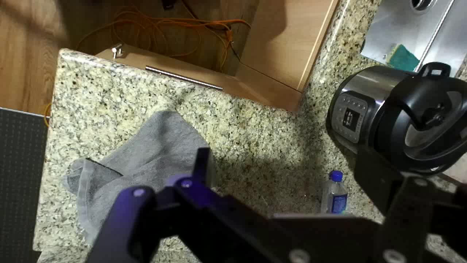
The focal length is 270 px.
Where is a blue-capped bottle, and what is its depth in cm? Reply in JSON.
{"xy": [333, 200], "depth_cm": 78.9}
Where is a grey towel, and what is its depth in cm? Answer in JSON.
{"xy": [156, 156], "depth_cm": 62.3}
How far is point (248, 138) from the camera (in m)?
0.704
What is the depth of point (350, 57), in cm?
69.9
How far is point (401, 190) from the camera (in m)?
0.114
